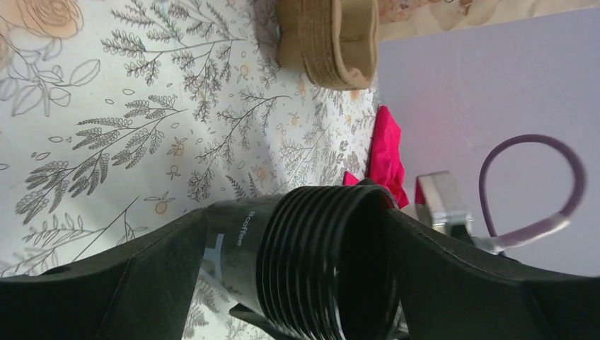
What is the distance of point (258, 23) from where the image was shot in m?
0.277

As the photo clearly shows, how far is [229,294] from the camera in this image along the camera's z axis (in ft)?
0.596

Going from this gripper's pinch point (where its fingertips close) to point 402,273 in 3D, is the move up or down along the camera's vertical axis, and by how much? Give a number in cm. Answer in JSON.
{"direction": "down", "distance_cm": 2.1}

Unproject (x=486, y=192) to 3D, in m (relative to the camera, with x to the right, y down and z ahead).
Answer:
(0.422, 0.043, 0.689)

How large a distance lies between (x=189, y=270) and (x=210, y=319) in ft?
0.525

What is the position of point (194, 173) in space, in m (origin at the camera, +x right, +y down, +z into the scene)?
(-0.080, 0.000, 0.229)

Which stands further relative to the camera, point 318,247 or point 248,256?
point 248,256

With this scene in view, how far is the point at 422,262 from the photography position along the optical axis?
10.2cm

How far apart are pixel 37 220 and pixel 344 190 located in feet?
0.507

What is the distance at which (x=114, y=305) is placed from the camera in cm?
7.3

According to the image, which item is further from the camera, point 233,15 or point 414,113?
point 414,113

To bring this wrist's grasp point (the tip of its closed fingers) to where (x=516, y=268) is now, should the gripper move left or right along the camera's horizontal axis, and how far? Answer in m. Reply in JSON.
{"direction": "right", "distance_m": 0.055}

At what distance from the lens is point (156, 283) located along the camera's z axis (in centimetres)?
9.4

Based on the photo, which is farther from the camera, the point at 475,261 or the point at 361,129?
the point at 361,129

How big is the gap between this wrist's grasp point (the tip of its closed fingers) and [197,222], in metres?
0.047

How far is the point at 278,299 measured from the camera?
14.7 centimetres

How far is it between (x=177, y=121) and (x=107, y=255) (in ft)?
0.473

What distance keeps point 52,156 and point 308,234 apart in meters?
0.136

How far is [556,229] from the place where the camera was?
0.614 feet

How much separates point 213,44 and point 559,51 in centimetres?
55.2

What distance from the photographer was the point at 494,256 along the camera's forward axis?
0.087 meters

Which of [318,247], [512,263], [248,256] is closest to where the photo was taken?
[512,263]

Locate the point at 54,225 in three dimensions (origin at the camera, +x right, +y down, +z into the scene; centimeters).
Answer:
(-12.8, 2.7, 15.6)

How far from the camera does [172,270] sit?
0.106 metres

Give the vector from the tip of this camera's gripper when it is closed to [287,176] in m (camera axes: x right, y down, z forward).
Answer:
(-0.013, -0.015, 0.188)

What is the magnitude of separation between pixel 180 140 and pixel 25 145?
3.41 inches

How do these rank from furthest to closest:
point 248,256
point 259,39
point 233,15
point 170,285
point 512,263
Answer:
point 259,39
point 233,15
point 248,256
point 170,285
point 512,263
